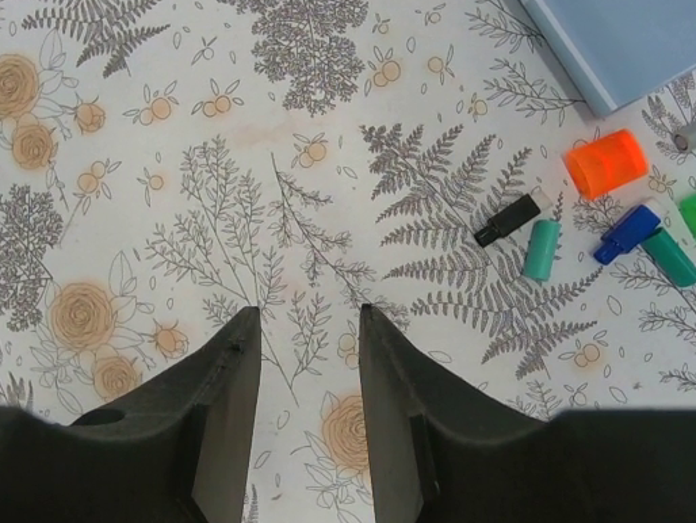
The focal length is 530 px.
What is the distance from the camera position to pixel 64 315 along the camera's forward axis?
0.297m

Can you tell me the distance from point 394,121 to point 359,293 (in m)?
0.095

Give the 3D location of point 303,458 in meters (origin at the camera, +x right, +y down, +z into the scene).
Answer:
(-0.024, 0.106, 0.286)

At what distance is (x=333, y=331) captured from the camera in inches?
11.33

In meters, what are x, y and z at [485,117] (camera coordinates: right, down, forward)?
(0.073, -0.077, 0.287)

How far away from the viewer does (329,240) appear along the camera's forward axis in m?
0.290

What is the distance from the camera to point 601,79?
264 mm

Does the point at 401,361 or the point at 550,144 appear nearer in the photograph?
the point at 401,361

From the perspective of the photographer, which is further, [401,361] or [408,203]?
[408,203]

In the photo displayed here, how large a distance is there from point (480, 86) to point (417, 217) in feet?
0.256

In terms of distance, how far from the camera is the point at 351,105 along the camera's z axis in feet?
0.956

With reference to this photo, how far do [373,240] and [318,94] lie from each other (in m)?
0.087

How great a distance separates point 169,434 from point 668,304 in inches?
11.15

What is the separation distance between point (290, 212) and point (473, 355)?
0.405 feet

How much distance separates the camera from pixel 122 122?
299 millimetres

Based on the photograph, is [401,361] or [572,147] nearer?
[401,361]

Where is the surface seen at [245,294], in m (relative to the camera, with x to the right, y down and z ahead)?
(-0.057, 0.018, 0.291)

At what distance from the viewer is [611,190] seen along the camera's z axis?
0.272m

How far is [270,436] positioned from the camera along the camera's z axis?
0.288 m

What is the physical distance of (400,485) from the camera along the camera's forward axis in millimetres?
79

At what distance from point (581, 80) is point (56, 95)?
0.956 feet
